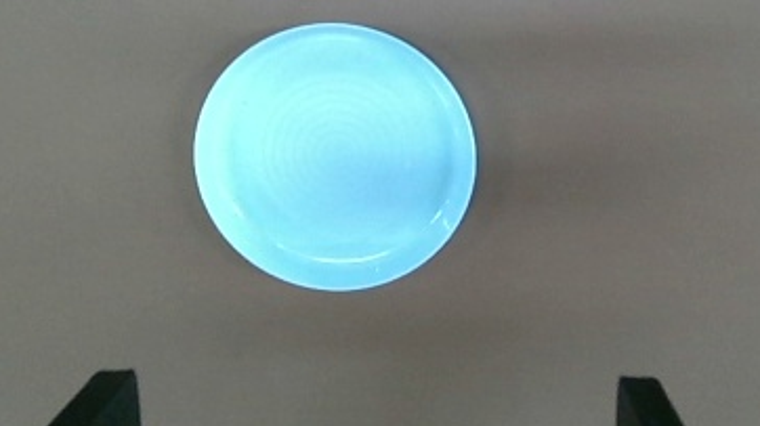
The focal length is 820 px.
how far left or right do the fingers have to go to be in line with the plate at <334, 145>
[meters] Roughly is fine.
left: 0.06
Approach-axis distance from fingertips to the plate at <334, 145>, please. [meters] Roughly is fine.
0.38
